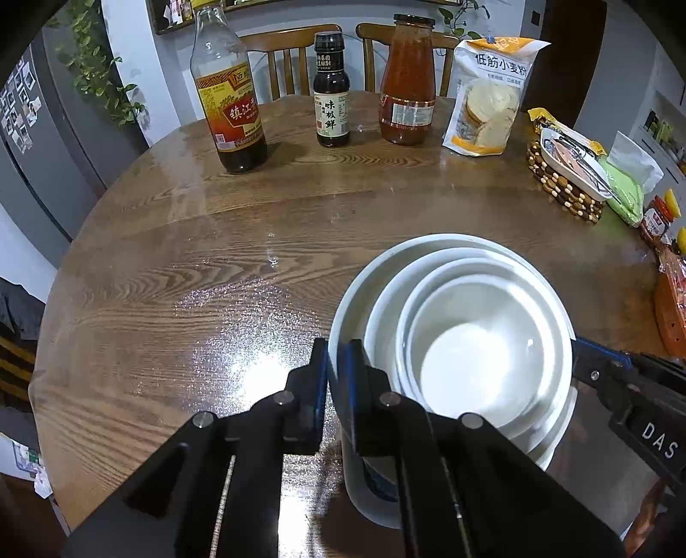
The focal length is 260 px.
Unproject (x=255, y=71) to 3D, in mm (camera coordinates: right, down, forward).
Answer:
(-389, -915, 836)

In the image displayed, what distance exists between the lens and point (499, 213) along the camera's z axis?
25.6 centimetres

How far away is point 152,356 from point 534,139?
2.277 feet

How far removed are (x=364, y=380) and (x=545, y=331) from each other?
4.45 inches

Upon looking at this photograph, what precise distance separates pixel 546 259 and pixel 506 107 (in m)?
0.21

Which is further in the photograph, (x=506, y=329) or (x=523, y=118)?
(x=523, y=118)

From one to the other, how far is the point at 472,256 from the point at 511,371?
0.07m

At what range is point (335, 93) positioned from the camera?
9.89 inches

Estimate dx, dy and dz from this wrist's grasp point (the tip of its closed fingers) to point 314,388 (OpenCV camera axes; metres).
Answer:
(-0.010, 0.003, -0.044)

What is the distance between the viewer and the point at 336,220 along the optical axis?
0.813ft

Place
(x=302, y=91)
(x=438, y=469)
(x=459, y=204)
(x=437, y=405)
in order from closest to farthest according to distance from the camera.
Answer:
(x=438, y=469), (x=437, y=405), (x=459, y=204), (x=302, y=91)

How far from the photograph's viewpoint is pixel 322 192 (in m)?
0.27

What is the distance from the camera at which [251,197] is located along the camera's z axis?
10.66 inches

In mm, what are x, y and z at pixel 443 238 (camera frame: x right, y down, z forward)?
(57, -24, 143)

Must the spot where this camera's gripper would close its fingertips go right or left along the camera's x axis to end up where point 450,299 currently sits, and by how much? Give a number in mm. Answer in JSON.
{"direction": "right", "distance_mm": 57}

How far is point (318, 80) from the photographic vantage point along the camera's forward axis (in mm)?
241

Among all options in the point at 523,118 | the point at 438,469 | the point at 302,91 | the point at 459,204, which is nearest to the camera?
the point at 438,469

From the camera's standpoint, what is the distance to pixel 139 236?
251 millimetres

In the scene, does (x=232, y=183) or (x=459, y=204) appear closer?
(x=459, y=204)

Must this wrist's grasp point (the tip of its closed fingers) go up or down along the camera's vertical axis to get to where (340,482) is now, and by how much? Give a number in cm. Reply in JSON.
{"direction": "down", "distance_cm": 9.6}

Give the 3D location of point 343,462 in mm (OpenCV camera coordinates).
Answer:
(0, 113, 136)

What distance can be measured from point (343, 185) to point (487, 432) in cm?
26.6

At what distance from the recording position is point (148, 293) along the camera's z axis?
209 millimetres

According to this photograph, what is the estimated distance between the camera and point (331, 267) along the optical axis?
0.22 meters

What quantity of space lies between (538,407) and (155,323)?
29.1 centimetres

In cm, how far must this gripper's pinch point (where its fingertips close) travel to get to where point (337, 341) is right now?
1.3
